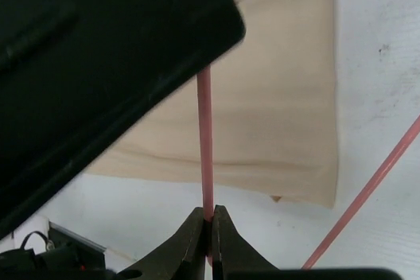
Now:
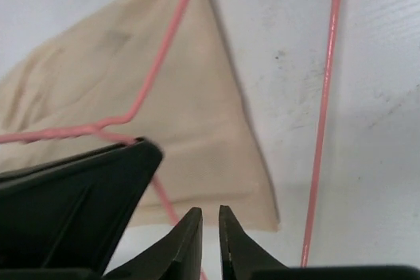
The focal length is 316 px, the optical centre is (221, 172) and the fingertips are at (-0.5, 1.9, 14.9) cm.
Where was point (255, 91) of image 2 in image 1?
[349, 77]
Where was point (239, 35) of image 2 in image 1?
[348, 23]
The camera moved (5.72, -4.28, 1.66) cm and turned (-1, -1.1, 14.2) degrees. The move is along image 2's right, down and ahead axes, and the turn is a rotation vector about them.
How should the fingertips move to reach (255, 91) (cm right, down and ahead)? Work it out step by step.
Match in image 1: (349, 77)
Lens distortion: small
Corrected for the turn = (349, 77) rotated by (1, 1.1, -14.2) degrees = (329, 41)
Shift in x = 329 − 255 = 74 px
Pixels from centre = 329 − 221 = 108 px
Depth = (focal length × move right − pixels from centre × move ahead) ÷ shift = (316 × 5.72 − 108 × 1.66) ÷ 74 = (1807.52 − 179.28) ÷ 74 = 1628.24 ÷ 74 = 22.0 cm
Right of the camera = (x − centre x) × depth ÷ focal length = (255 − 221) × 22.0 ÷ 316 = 2.4 cm
Down from the camera = (y − centre y) × depth ÷ focal length = (91 − 172) × 22.0 ÷ 316 = -5.6 cm
From the fingertips = (right, down, depth) − fingertips = (2.4, -5.6, 22.0) − (-0.5, 1.9, 14.9) = (2.9, -7.5, 7.1) cm
Between the fingers? no
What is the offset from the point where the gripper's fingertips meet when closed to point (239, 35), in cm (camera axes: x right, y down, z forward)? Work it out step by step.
Match in image 1: (348, 23)
Lens distortion: small
Corrected for the turn = (348, 23) rotated by (1, 1.1, -14.2) degrees = (314, -13)
Shift in x = 314 − 239 = 75 px
Pixels from centre = 314 − 221 = 93 px
Depth = (focal length × move right − pixels from centre × move ahead) ÷ shift = (316 × 5.72 − 93 × 1.66) ÷ 75 = (1807.52 − 154.38) ÷ 75 = 1653.14 ÷ 75 = 22.0 cm
Right of the camera = (x − centre x) × depth ÷ focal length = (239 − 221) × 22.0 ÷ 316 = 1.3 cm
Down from the camera = (y − centre y) × depth ÷ focal length = (35 − 172) × 22.0 ÷ 316 = -9.5 cm
From the fingertips = (right, down, depth) − fingertips = (1.3, -9.5, 22.0) − (-0.5, 1.9, 14.9) = (1.8, -11.4, 7.1) cm
Between the fingers? no
